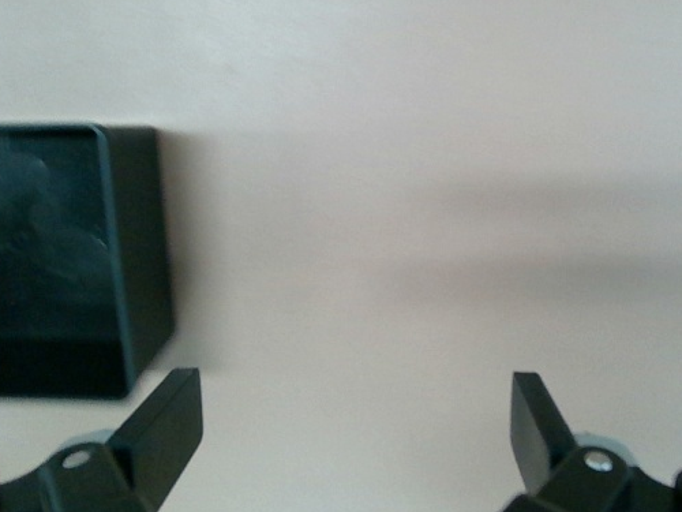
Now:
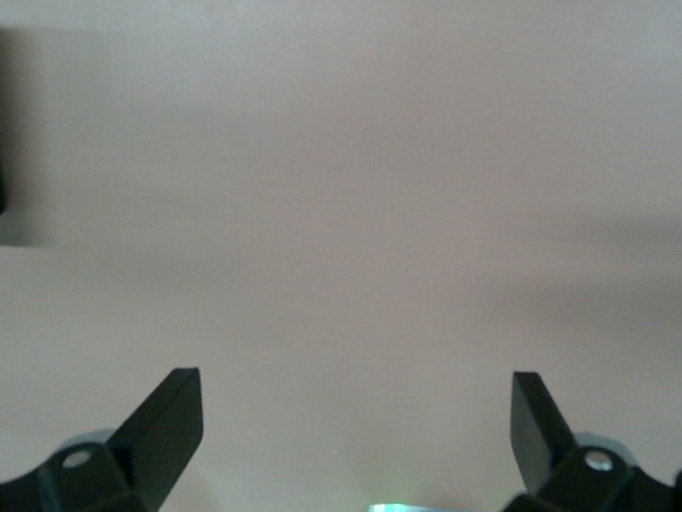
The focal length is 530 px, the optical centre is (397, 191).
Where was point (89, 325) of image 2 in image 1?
[273, 456]
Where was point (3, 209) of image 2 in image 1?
[176, 332]
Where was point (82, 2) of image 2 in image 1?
[275, 95]
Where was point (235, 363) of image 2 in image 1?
[445, 491]
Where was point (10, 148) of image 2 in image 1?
[184, 262]
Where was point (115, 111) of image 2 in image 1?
[311, 216]
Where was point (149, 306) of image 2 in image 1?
[345, 432]
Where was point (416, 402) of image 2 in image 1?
out of view
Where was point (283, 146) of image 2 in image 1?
[512, 248]
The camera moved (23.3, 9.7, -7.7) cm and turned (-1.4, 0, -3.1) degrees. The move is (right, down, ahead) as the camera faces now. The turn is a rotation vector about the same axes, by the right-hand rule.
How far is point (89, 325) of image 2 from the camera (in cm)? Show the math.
Match in image 1: (273, 456)
Lens distortion: small
Without the rotation = (273, 456) rotated by (1.4, 0, 3.1) degrees = (261, 433)
Parallax in x = 261 - 89 = 172 px
Pixels from centre = 261 - 397 = -136 px
Depth = (focal length * move right - pixels from centre * move ahead) / parallax = (530 * 23.3 - (-136) * (-7.7)) / 172 = (12349 - 1047.2) / 172 = 11301.8 / 172 = 65.7 cm
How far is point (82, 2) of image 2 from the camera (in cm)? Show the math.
Match in image 1: (275, 95)
Lens distortion: small
Without the rotation = (275, 95) rotated by (1.4, 0, 3.1) degrees = (280, 75)
Parallax in x = 280 - 82 = 198 px
Pixels from centre = 280 - 397 = -117 px
Depth = (focal length * move right - pixels from centre * move ahead) / parallax = (530 * 23.3 - (-117) * (-7.7)) / 198 = (12349 - 900.9) / 198 = 11448.1 / 198 = 57.8 cm
